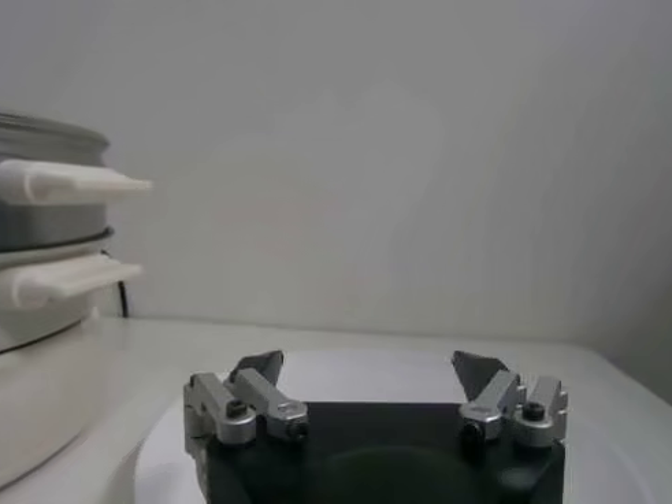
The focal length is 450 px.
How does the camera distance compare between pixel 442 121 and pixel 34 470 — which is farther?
pixel 442 121

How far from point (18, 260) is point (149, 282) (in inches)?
14.61

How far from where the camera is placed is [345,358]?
440 mm

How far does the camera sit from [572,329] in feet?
1.951

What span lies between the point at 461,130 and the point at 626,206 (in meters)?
0.235

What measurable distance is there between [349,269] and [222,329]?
7.28 inches

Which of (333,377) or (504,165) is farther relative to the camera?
(504,165)

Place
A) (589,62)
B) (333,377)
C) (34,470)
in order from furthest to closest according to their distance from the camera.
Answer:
(589,62), (333,377), (34,470)

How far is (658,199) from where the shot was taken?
1.838 ft

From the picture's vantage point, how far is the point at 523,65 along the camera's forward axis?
1.788 ft

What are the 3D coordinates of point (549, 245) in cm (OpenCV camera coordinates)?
(28.0, -0.8, 57.8)

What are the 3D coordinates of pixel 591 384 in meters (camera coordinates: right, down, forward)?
(0.276, 0.142, 0.472)

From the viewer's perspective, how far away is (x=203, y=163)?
23.34 inches

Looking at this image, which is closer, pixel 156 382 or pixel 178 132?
pixel 156 382

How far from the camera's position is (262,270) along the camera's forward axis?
606 mm

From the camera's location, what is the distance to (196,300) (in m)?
0.618

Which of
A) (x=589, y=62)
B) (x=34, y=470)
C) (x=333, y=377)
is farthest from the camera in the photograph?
(x=589, y=62)

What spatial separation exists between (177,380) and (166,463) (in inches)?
6.74

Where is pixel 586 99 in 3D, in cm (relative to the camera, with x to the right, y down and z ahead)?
(31.2, -19.0, 54.7)

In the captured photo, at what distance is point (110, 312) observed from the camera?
24.46 inches

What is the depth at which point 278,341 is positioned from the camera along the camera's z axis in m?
0.555

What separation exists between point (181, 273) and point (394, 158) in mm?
324

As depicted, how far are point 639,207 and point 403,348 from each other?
1.168 ft
